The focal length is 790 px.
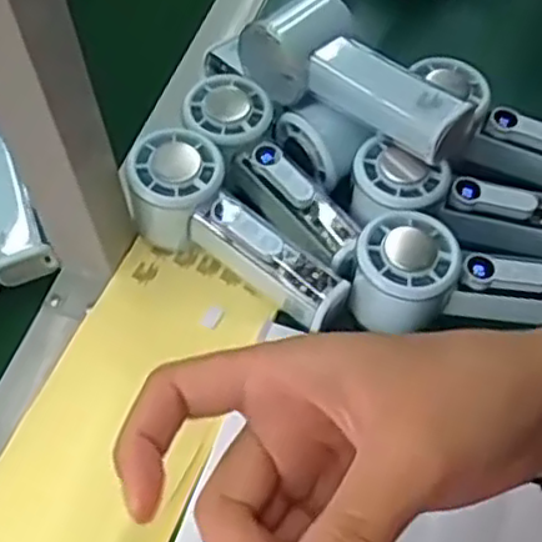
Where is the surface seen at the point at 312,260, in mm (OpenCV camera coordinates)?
(25, -6, 462)

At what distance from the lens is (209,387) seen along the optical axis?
23.7 centimetres

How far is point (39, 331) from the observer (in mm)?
489

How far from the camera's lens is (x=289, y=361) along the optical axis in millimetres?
233

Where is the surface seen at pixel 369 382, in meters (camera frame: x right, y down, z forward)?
(0.028, 0.032, 0.225)

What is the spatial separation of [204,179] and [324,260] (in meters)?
0.089

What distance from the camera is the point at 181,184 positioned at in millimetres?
467

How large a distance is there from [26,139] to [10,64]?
52 millimetres

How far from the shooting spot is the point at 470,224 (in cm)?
48.4

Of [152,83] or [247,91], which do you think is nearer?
[247,91]

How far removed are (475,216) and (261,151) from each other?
0.454 feet

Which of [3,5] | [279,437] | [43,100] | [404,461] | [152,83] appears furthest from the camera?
[152,83]

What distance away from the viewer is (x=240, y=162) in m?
0.505

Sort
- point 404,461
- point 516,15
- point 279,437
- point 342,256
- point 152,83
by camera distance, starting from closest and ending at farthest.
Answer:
point 404,461
point 279,437
point 342,256
point 516,15
point 152,83

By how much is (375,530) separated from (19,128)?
285mm

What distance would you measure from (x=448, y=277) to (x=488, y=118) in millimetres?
132

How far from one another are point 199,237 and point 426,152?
0.147 meters

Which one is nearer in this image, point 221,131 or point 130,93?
point 221,131

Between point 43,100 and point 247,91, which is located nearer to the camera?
point 43,100

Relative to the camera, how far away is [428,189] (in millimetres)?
474

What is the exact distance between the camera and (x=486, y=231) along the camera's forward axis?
1.596 ft

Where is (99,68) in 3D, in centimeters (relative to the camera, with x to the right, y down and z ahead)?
(-22.1, -26.2, 101.9)

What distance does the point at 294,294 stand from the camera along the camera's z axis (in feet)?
1.508
